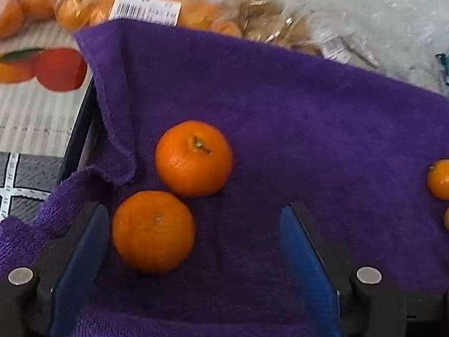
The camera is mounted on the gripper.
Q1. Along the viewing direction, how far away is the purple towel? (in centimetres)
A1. 25.2

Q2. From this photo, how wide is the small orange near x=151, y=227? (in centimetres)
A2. 3.9

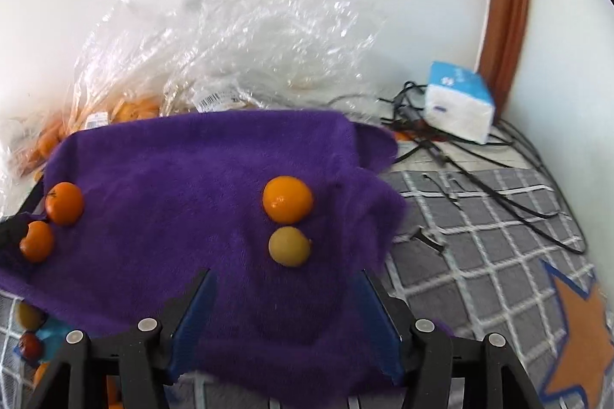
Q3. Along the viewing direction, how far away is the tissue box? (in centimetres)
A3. 24.3

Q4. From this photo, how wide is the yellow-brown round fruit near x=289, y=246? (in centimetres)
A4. 2.6

